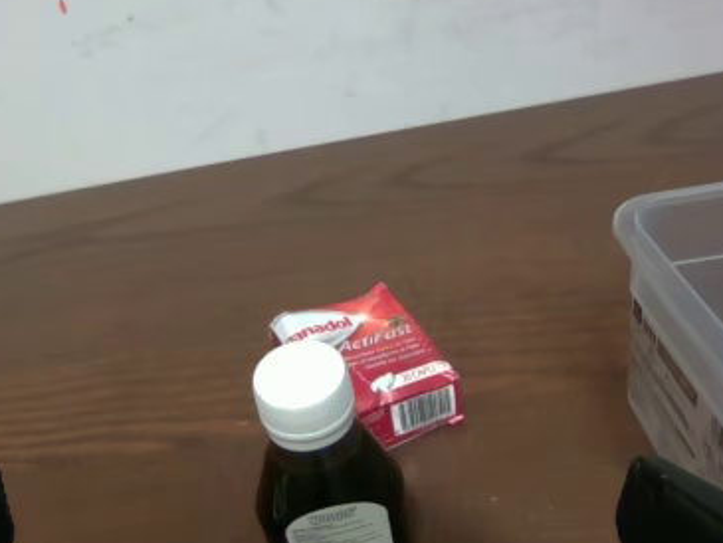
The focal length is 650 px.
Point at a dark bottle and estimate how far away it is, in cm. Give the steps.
Location: (329, 488)
Opposite edges: (260, 484), (396, 467)
Size in pixels = sqrt((396 - 260)^2 + (484 - 467)^2) = 137 px
Actual size ≈ 4.7 cm
Depth = focal length * actual size / size in pixels = 650 * 4.7 / 137 = 22.3 cm
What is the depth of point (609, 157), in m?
0.493
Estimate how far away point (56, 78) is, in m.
0.578
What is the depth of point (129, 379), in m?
0.384
